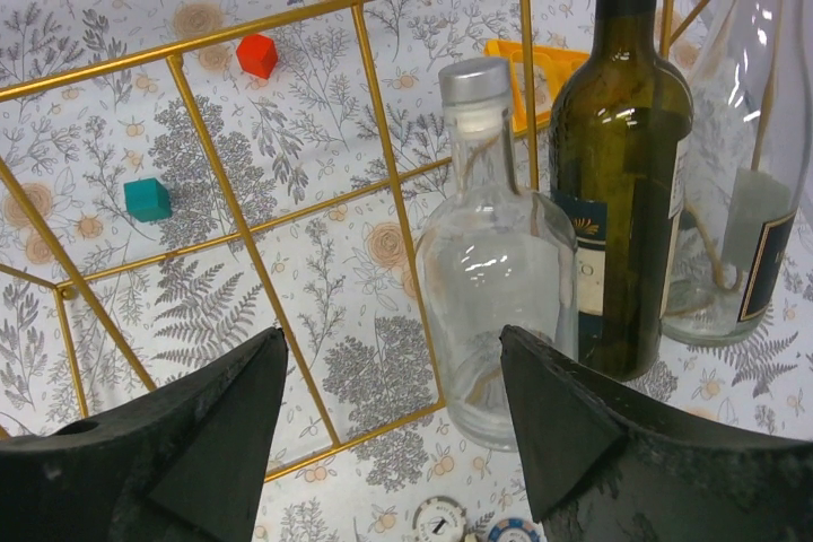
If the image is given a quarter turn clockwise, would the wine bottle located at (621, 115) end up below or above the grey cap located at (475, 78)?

Below.

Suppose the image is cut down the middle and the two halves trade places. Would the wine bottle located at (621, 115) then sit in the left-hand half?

Yes.

